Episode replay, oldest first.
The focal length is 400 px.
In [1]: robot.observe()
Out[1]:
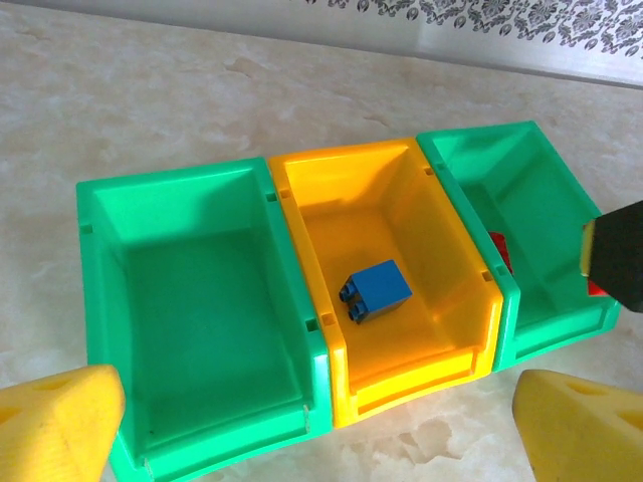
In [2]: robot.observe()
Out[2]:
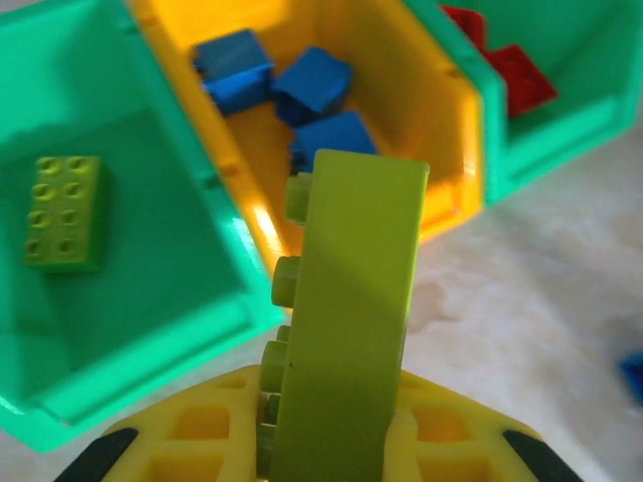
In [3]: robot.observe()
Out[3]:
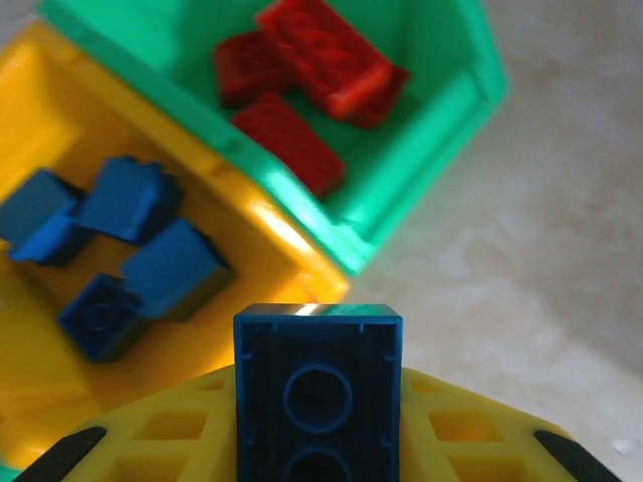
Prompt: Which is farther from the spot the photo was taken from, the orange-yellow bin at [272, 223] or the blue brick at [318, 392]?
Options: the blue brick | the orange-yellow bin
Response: the orange-yellow bin

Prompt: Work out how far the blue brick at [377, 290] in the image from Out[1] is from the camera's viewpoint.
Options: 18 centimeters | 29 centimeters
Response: 29 centimeters

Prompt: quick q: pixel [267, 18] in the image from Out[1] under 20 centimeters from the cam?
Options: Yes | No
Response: No

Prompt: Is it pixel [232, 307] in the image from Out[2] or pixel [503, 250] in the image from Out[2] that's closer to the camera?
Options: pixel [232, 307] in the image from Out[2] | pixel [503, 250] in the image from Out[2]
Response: pixel [232, 307] in the image from Out[2]

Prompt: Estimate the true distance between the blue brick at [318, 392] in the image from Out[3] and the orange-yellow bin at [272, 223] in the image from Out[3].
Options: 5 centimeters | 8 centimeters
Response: 8 centimeters

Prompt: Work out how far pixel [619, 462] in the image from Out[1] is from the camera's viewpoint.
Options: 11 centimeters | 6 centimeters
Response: 6 centimeters

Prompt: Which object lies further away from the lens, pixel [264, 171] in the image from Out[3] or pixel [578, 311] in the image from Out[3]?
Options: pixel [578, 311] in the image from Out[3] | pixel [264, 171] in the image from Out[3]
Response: pixel [578, 311] in the image from Out[3]

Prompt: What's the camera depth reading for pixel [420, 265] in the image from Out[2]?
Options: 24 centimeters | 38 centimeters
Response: 24 centimeters

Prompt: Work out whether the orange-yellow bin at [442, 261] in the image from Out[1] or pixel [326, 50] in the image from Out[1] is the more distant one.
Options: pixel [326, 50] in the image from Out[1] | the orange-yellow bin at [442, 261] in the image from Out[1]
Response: pixel [326, 50] in the image from Out[1]

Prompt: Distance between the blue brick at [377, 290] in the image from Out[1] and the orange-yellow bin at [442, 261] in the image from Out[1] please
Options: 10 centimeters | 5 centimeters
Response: 5 centimeters

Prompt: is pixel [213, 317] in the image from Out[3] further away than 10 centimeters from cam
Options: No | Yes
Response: Yes

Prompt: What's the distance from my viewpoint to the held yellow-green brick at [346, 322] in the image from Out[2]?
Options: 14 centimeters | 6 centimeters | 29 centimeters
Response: 6 centimeters

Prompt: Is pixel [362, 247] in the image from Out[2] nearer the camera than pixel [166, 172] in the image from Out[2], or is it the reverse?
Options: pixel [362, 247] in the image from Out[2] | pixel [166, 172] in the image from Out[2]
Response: pixel [362, 247] in the image from Out[2]

